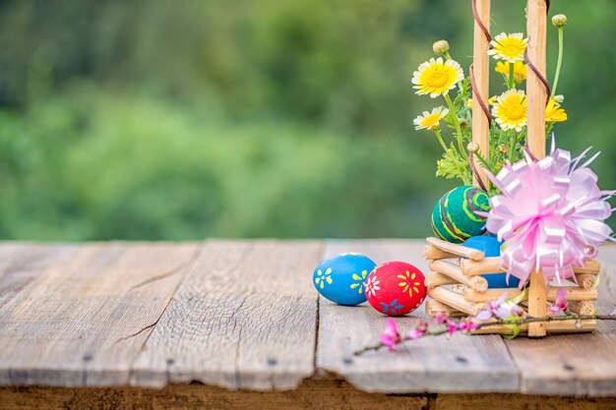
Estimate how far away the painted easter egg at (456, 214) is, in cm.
120.1
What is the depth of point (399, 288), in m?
1.250
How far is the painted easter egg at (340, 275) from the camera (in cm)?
130.2
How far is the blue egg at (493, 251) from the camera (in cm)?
118.5
